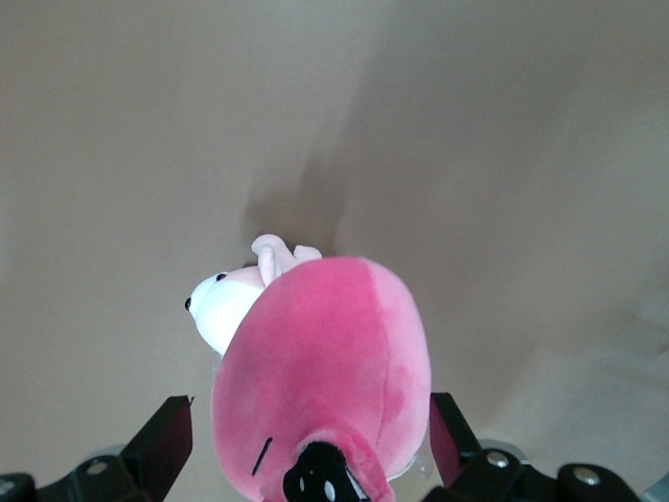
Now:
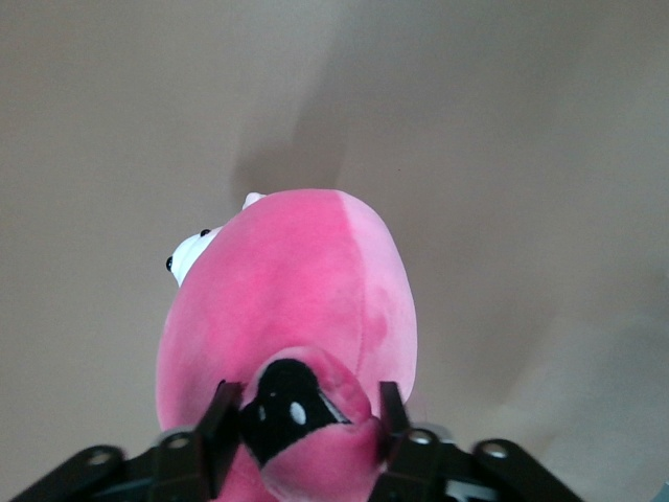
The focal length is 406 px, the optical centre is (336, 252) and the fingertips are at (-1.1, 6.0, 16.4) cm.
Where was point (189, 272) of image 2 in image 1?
[236, 338]
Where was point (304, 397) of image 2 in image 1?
[335, 477]
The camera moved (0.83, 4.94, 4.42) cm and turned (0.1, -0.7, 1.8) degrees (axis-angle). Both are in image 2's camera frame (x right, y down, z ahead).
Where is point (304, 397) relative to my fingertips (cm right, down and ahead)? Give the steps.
In image 1: (335, 477)
Lens distortion: small
Without the rotation = (335, 477) rotated by (-0.1, 0.7, -1.8) degrees = (347, 478)
Disparity in y = 478 - 397 = 81 px
Pixels from centre = 478 - 252 = 226 px
Depth = (focal length × move down - pixels from centre × move ahead) / disparity = (406 × 4.94 - 226 × 4.42) / 81 = (2005.64 - 998.92) / 81 = 1006.72 / 81 = 12.4 cm
Right of the camera = (x - centre x) × depth / focal length = (304 - 336) × 12.4 / 406 = -1.0 cm
Down from the camera = (y - centre y) × depth / focal length = (397 - 252) × 12.4 / 406 = 4.4 cm
From the fingertips = (right, down, depth) - fingertips = (-1.0, 4.4, 12.4) - (-1.1, 6.0, 16.4) = (0.1, -1.6, -4.0) cm
Would the fingertips close on that exact spot? no
